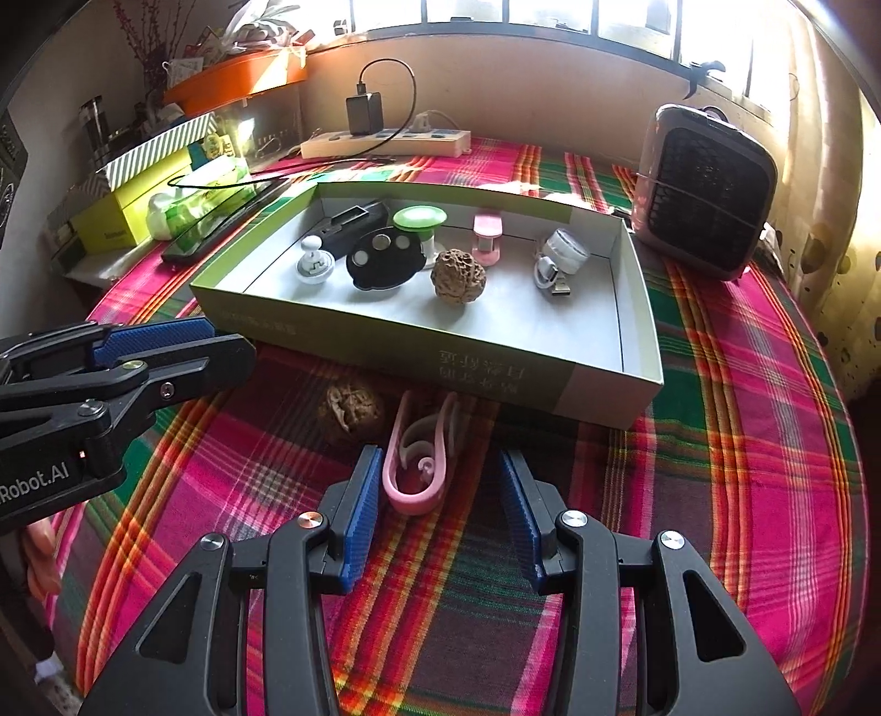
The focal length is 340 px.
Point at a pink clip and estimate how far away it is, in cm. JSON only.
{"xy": [411, 443], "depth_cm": 13.1}
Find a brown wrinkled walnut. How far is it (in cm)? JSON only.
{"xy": [350, 411], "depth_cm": 12.0}
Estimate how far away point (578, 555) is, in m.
0.064
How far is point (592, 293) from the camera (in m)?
0.191
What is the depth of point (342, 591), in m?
0.064
